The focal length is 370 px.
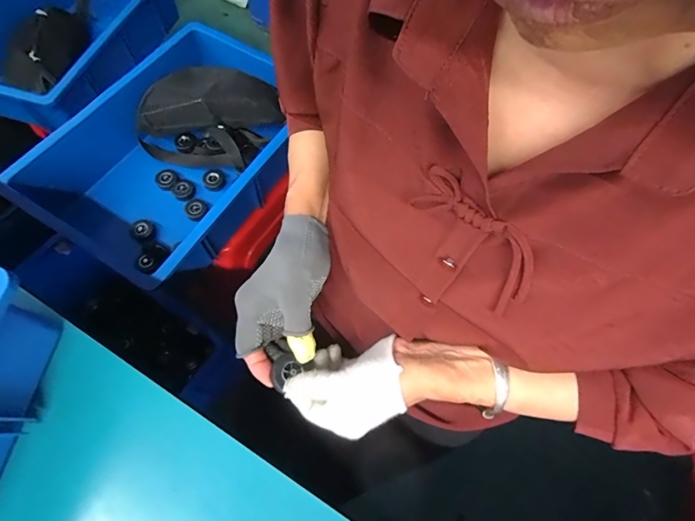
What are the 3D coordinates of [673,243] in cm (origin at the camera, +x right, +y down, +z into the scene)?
(16.3, -0.9, 18.5)

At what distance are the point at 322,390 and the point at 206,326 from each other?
0.49 metres

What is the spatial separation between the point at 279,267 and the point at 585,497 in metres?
1.10

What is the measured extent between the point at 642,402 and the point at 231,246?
57.0 cm

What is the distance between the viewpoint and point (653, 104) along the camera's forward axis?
0.15 m

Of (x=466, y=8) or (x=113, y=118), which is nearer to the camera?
(x=466, y=8)

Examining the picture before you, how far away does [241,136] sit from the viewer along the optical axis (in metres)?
0.68

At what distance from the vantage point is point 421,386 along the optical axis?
0.32m

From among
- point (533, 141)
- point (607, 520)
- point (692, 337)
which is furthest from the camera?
point (607, 520)

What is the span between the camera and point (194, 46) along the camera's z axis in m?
0.67

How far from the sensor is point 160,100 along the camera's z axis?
63.9cm

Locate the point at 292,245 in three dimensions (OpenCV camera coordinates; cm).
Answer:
(-5.4, -1.5, 36.8)

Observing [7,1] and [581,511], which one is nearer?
[7,1]

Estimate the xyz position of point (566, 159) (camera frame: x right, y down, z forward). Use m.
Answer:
(0.100, -0.047, 0.170)

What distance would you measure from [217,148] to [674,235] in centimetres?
64.5

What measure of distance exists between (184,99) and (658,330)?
71.0 centimetres

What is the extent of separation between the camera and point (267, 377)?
35.8 centimetres

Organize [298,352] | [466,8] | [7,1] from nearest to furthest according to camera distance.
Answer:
[466,8] < [298,352] < [7,1]

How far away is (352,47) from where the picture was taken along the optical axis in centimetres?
23.1

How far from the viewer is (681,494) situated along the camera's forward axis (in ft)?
2.70

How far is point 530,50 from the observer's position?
173 mm

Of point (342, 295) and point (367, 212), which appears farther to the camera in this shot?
point (342, 295)

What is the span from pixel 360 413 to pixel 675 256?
0.840ft
